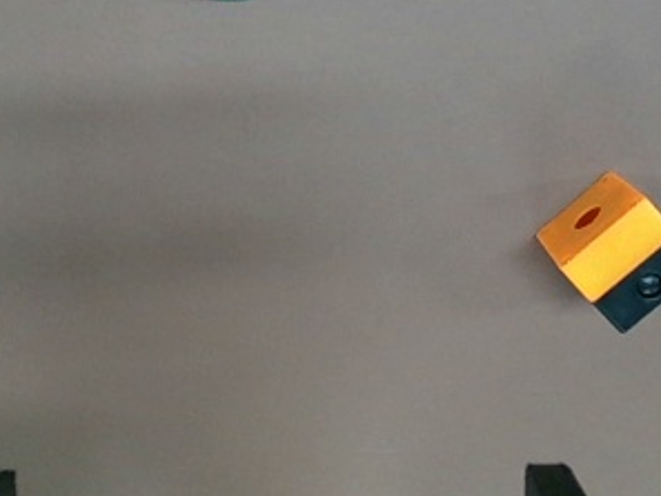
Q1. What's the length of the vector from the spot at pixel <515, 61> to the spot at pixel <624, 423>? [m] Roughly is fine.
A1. The distance is about 0.30 m.

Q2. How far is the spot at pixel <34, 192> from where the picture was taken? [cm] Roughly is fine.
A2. Estimated at 63 cm.

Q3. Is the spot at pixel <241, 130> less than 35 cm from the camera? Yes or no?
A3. No.

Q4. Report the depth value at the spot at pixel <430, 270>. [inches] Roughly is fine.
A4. I'd estimate 25 in.

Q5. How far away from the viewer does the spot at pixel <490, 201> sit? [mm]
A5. It's about 625 mm away.

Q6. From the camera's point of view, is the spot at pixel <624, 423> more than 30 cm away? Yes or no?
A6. Yes.

